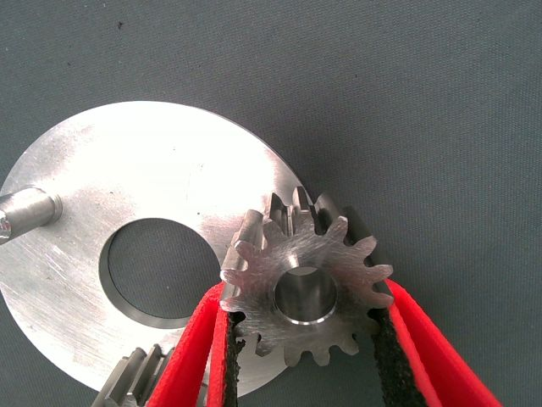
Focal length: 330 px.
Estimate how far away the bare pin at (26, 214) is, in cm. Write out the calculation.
Actual size ≈ 1.4 cm
Endpoints: (17, 191), (33, 229)
Size in the image = sqrt((33 - 17)^2 + (229 - 191)^2) = 41 px
Depth = focal length * actual size / size in the image = 330 * 1.4 / 41 = 11.3 cm
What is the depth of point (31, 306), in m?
0.14
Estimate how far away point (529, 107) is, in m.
0.12
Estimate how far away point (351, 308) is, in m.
0.08
